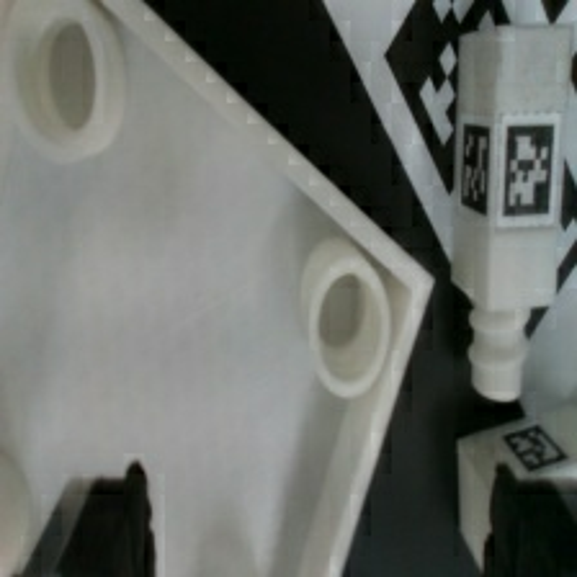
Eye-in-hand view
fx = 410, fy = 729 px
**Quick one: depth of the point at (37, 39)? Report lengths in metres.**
0.141

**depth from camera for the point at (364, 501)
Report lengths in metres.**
0.205

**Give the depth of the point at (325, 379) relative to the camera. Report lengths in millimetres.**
162

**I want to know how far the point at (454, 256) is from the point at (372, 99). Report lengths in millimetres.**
57

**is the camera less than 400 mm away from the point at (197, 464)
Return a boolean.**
True

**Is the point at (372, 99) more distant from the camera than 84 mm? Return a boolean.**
True

